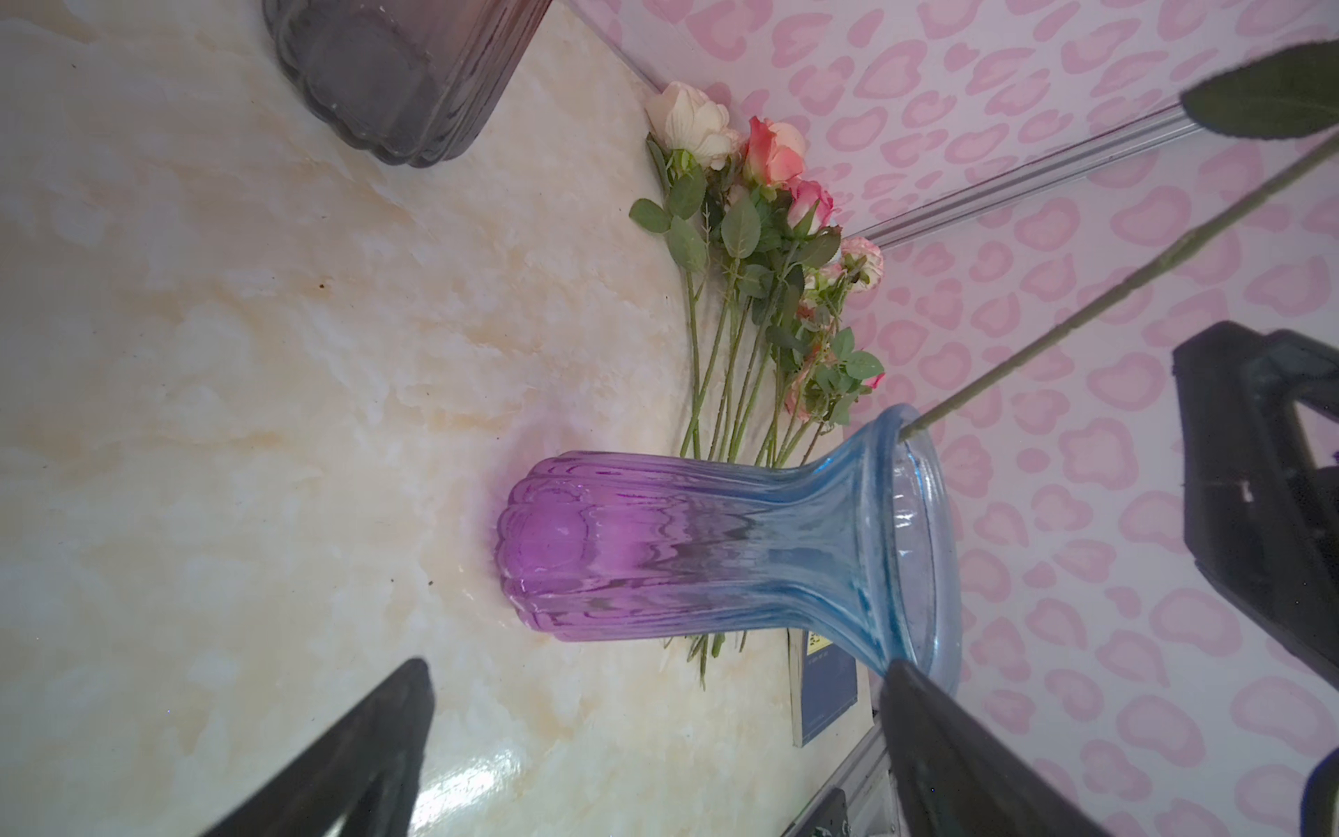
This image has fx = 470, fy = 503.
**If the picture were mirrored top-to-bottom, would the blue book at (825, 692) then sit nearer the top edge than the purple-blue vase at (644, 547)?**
Yes.

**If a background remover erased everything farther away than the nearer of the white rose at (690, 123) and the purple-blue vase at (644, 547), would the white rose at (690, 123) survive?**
No.

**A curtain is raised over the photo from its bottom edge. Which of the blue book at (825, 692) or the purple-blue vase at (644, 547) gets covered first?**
The blue book.

